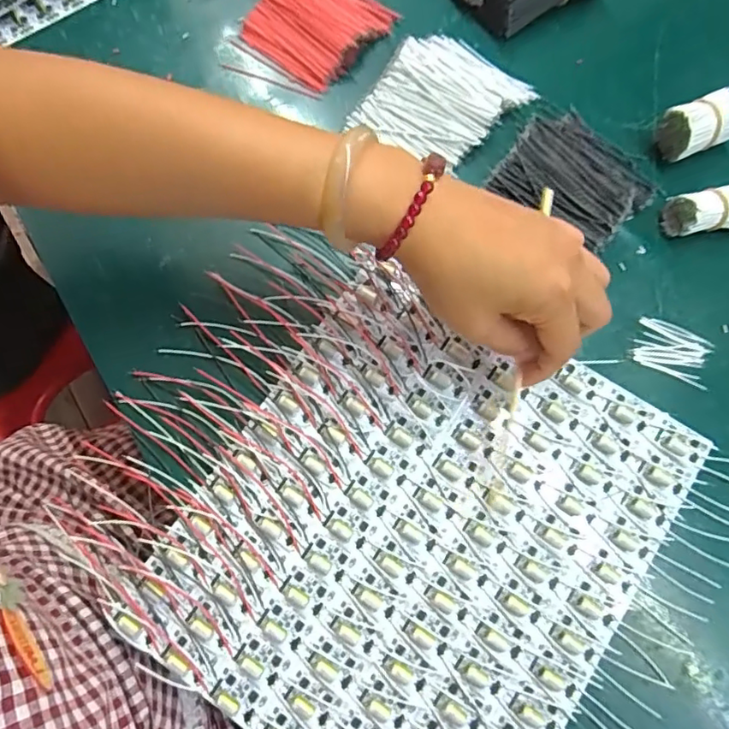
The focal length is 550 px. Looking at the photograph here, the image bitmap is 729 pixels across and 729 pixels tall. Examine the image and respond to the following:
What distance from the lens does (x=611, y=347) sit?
378mm

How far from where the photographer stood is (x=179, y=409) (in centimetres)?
34.2

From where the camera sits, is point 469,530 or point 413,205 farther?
point 469,530

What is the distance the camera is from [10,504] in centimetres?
40.0

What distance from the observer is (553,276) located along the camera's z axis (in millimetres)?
274

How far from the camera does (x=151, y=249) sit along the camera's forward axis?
14.71 inches

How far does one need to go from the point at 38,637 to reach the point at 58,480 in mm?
200

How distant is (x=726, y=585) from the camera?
13.30 inches

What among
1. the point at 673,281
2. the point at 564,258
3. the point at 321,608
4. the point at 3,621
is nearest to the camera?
the point at 3,621

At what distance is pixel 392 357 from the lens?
0.363 m

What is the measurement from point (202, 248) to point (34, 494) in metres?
0.243

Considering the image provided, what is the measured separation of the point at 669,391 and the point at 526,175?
170 millimetres

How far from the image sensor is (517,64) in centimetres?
43.6

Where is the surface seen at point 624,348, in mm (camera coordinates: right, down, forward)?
(167, -9, 377)

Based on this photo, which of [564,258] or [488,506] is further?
[488,506]

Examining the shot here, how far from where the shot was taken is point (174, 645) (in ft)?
0.989

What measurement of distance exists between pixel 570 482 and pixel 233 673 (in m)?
0.229

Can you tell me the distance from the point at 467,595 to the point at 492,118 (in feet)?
1.045

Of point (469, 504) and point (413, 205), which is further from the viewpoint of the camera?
point (469, 504)

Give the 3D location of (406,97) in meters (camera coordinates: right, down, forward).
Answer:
(0.028, -0.189, 0.408)

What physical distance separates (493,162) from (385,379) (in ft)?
0.568

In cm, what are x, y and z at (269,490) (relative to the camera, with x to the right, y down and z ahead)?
(-5.9, 7.8, 33.2)

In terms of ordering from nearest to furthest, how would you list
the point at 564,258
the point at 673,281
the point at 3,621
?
the point at 3,621 < the point at 564,258 < the point at 673,281
